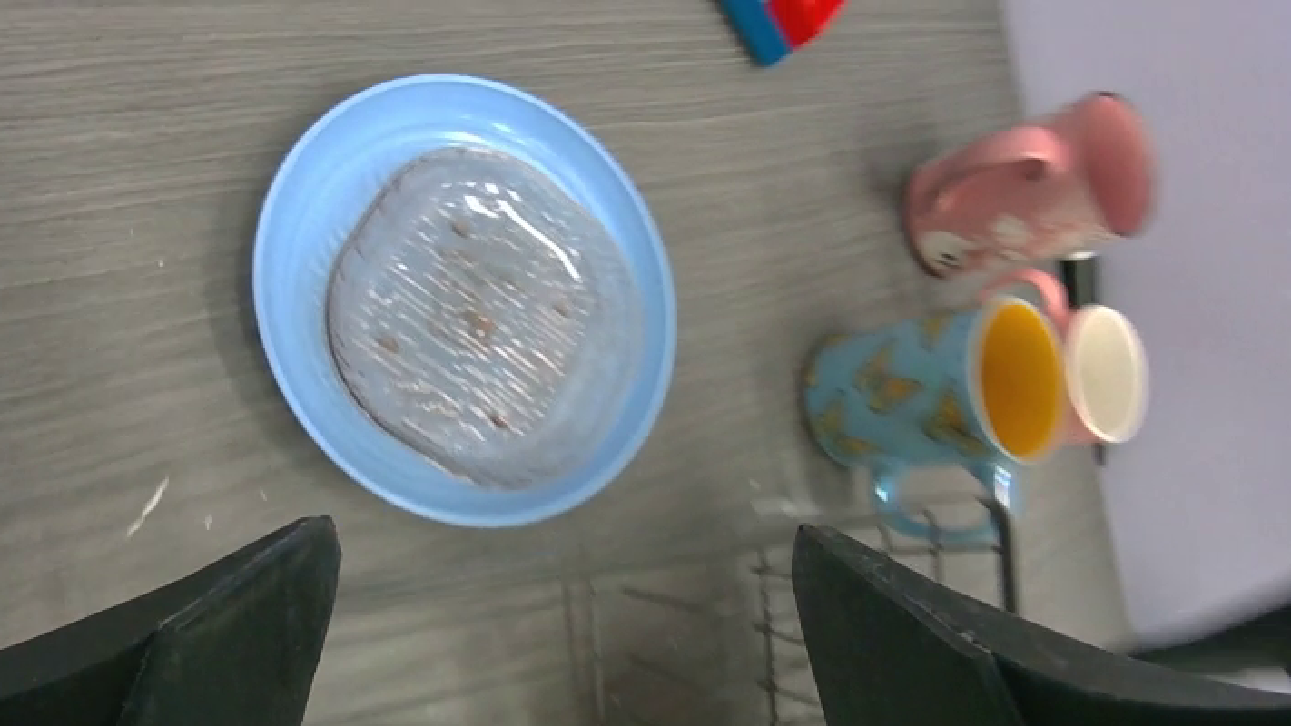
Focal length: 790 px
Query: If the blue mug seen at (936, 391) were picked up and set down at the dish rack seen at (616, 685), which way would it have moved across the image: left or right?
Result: left
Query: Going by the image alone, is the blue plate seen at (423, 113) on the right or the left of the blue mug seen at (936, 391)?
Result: left
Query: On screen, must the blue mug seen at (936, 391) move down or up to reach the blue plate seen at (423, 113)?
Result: up
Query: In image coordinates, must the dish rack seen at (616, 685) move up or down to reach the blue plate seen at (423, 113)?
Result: up
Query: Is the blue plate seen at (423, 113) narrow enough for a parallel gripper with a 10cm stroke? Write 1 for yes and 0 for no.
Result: 0
